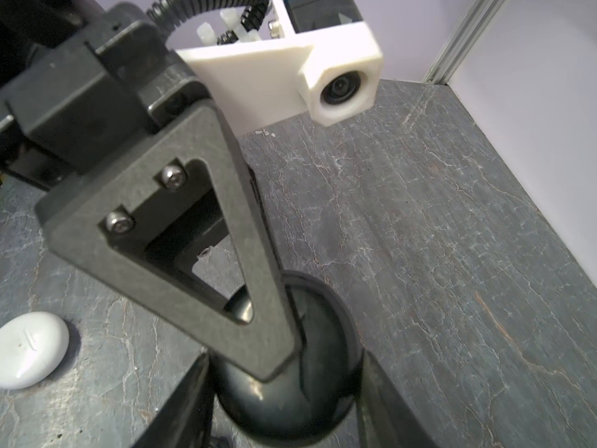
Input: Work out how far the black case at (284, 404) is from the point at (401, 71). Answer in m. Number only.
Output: 0.667
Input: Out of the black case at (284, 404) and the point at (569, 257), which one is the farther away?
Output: point at (569, 257)
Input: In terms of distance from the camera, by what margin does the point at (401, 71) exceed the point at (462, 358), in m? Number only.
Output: 0.302
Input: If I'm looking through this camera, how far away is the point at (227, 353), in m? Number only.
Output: 0.078
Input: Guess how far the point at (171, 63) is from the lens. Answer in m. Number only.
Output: 0.082
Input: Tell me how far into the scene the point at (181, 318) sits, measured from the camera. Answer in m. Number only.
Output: 0.080
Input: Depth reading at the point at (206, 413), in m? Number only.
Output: 0.084
